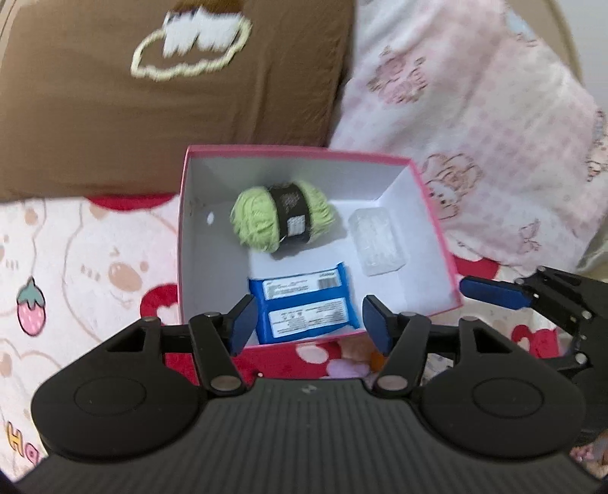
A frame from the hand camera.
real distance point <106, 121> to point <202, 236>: 198 millimetres
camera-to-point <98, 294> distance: 273 millimetres
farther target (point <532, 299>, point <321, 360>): point <321, 360>
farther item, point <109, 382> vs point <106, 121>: point <106, 121>
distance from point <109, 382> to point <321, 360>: 289 millimetres
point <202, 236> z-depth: 340 millimetres
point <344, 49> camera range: 297 millimetres
